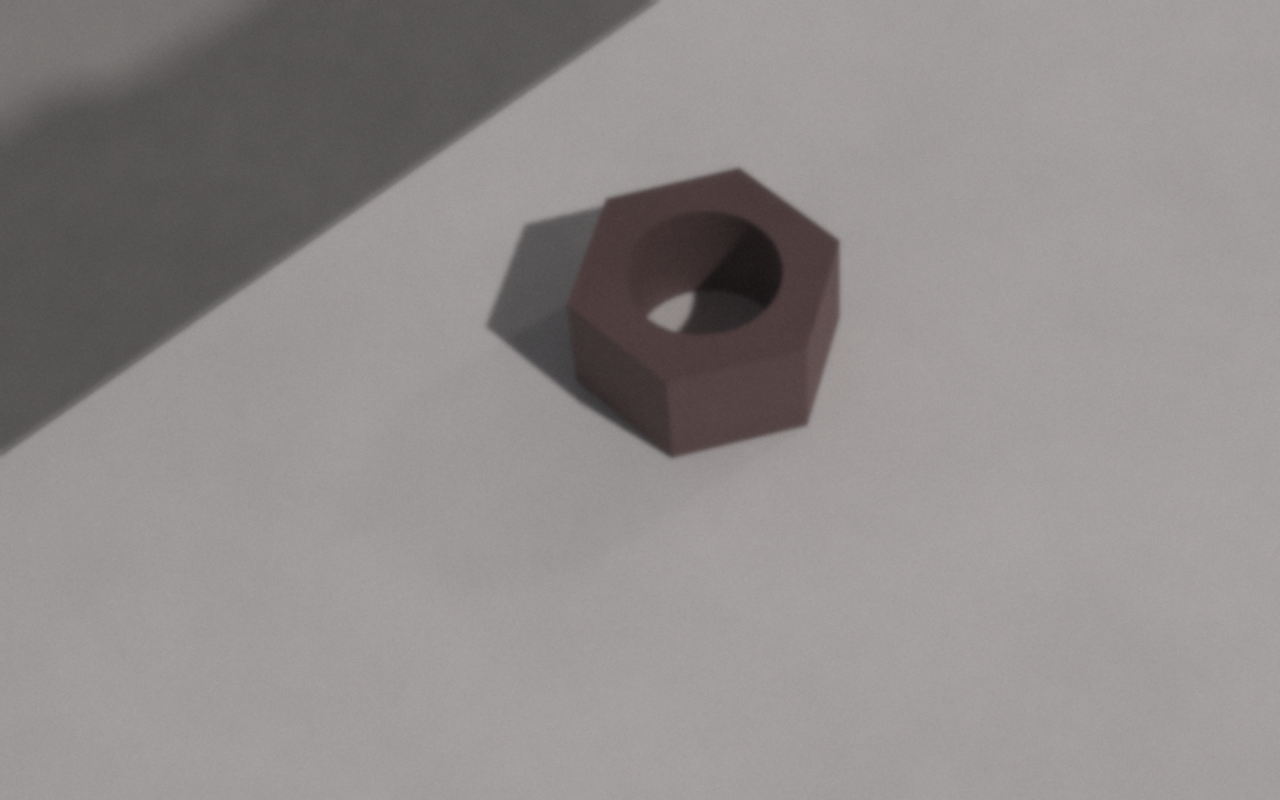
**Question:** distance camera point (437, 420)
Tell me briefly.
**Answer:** The camera is 18.7 in from point (437, 420).

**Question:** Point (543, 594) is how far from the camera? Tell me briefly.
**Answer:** Depth: 17.9 in.

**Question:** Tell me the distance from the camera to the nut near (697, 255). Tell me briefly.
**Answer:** 18.9 in.

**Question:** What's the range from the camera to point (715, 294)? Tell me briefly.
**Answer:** Somewhere near 19.2 in.

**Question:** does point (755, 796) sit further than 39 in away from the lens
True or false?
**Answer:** false

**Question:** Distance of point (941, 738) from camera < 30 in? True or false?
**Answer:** true

